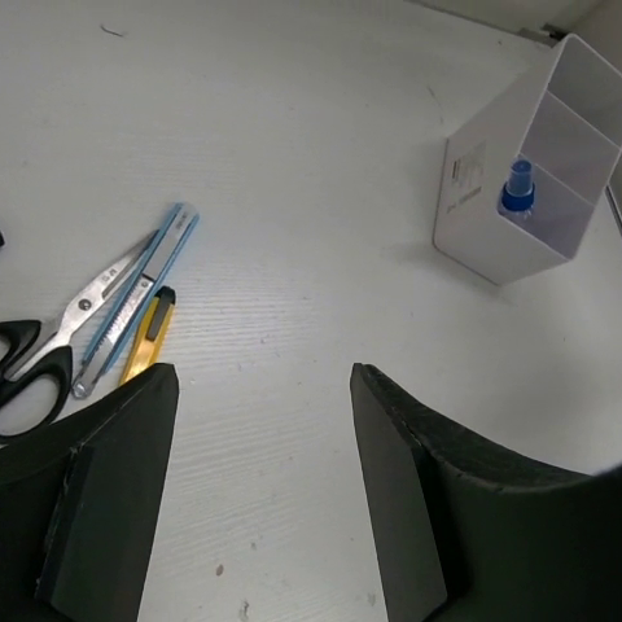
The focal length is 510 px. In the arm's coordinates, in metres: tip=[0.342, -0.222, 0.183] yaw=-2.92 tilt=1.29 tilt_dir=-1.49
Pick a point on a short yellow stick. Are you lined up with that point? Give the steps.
Short yellow stick: at (147, 340)
Where the gripper would land, going straight down: (139, 442)
Gap right in the picture: about -0.003 m
Gap up in the picture: about 0.059 m
Picture right, in the arm's axes = (cos(yaw), sin(yaw)) = (cos(-2.92), sin(-2.92)) = (-0.976, -0.220)
Picture up, in the arm's axes = (-sin(yaw), cos(yaw)) = (0.220, -0.976)
Move = gap right * picture right + gap up * picture up = -0.003 * (-0.976, -0.220) + 0.059 * (0.220, -0.976) = (0.016, -0.057) m
Goal = tip + move = (0.342, -0.222) + (0.016, -0.057) = (0.358, -0.279) m
Length of the move = sqrt(0.016^2 + (-0.057)^2) = 0.059 m
Lined up (within 0.02 m)? 0.059 >= 0.02, so no
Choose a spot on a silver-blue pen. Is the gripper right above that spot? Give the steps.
Silver-blue pen: at (152, 272)
Where the gripper would land, going straight down: (139, 442)
Gap right in the picture: about -0.005 m (measured parallel to the ground, though from here the point appears right of the landing spot)
Gap up in the picture: about 0.102 m
Picture right, in the arm's axes = (cos(yaw), sin(yaw)) = (cos(-2.92), sin(-2.92)) = (-0.976, -0.220)
Picture up, in the arm's axes = (-sin(yaw), cos(yaw)) = (0.220, -0.976)
Move = gap right * picture right + gap up * picture up = -0.005 * (-0.976, -0.220) + 0.102 * (0.220, -0.976) = (0.027, -0.098) m
Goal = tip + move = (0.342, -0.222) + (0.027, -0.098) = (0.369, -0.320) m
Length of the move = sqrt(0.027^2 + (-0.098)^2) = 0.102 m
Lined up (within 0.02 m)? 0.102 >= 0.02, so no
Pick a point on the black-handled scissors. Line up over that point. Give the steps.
Black-handled scissors: at (20, 363)
Where the gripper would land, going straight down: (139, 442)
Gap right in the picture: about -0.069 m
Gap up in the picture: about 0.037 m
Picture right, in the arm's axes = (cos(yaw), sin(yaw)) = (cos(-2.92), sin(-2.92)) = (-0.976, -0.220)
Picture up, in the arm's axes = (-sin(yaw), cos(yaw)) = (0.220, -0.976)
Move = gap right * picture right + gap up * picture up = -0.069 * (-0.976, -0.220) + 0.037 * (0.220, -0.976) = (0.075, -0.021) m
Goal = tip + move = (0.342, -0.222) + (0.075, -0.021) = (0.417, -0.243) m
Length of the move = sqrt(0.075^2 + (-0.021)^2) = 0.078 m
Lined up to begin with (within 0.02 m)? 0.078 >= 0.02, so no
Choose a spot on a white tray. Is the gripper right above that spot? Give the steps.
White tray: at (473, 207)
Where the gripper would land, going straight down: (139, 442)
Gap right in the picture: about 0.239 m
Gap up in the picture: about 0.194 m
Picture right, in the arm's axes = (cos(yaw), sin(yaw)) = (cos(-2.92), sin(-2.92)) = (-0.976, -0.220)
Picture up, in the arm's axes = (-sin(yaw), cos(yaw)) = (0.220, -0.976)
Move = gap right * picture right + gap up * picture up = 0.239 * (-0.976, -0.220) + 0.194 * (0.220, -0.976) = (-0.191, -0.242) m
Goal = tip + move = (0.342, -0.222) + (-0.191, -0.242) = (0.151, -0.464) m
Length of the move = sqrt((-0.191)^2 + (-0.242)^2) = 0.308 m
Lined up (within 0.02 m)? 0.308 >= 0.02, so no
